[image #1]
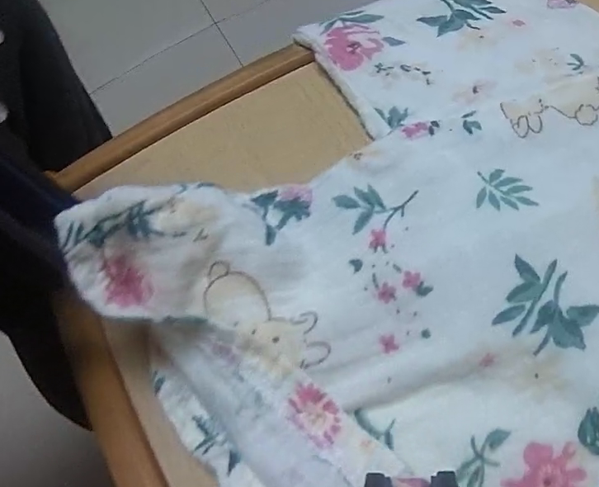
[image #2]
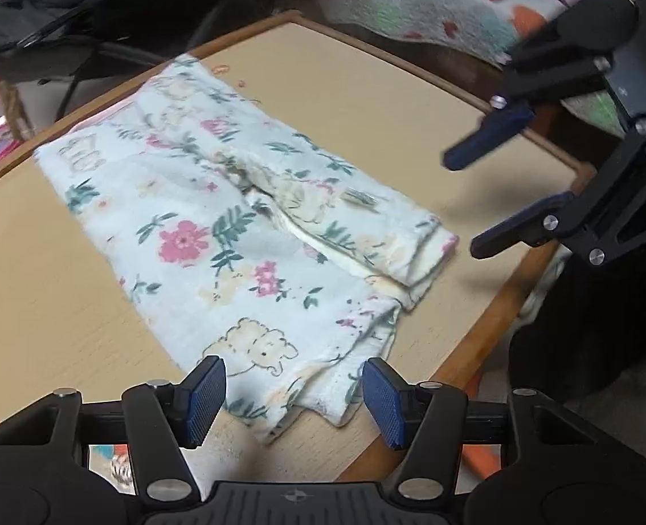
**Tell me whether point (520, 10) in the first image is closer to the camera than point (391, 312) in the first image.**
No

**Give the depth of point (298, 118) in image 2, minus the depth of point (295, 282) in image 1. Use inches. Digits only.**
5.2

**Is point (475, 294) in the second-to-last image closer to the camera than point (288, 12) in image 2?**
Yes

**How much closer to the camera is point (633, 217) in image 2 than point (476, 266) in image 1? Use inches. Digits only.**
2.7

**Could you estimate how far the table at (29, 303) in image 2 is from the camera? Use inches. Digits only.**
9.2

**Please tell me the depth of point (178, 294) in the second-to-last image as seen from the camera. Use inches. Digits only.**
8.0

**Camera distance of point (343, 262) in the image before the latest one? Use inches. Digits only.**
8.4

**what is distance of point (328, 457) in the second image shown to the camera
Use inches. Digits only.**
7.6

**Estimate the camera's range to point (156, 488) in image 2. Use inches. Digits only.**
2.3

